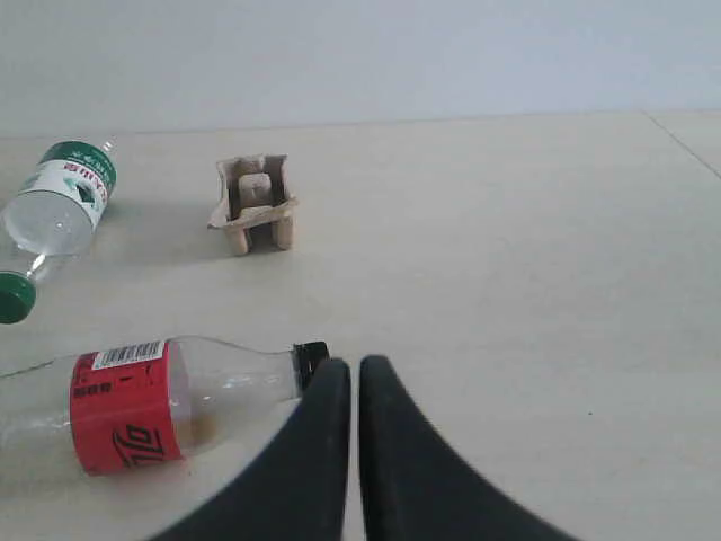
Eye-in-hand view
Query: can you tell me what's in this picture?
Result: two clear plastic bottles lying on their sides and a small brown cardboard-like holder sit on a pale tabletop, with dark gripper fingers poking in from the bottom.
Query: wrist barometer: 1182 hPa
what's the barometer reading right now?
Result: 1182 hPa
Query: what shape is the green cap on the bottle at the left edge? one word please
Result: round
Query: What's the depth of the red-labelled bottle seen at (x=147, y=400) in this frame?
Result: Around 10.7 in.
